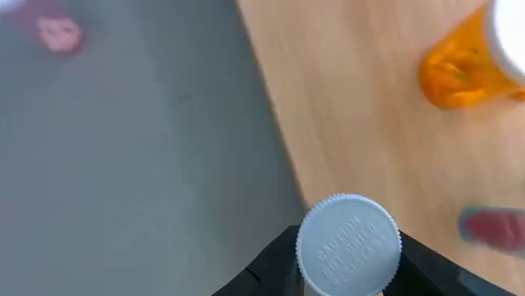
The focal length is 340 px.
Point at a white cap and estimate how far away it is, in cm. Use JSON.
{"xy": [347, 245], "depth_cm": 8.4}
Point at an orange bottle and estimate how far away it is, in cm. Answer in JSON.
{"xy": [521, 45], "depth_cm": 12.3}
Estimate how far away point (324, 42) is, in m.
0.179
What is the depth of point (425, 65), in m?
0.184
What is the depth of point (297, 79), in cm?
17.6
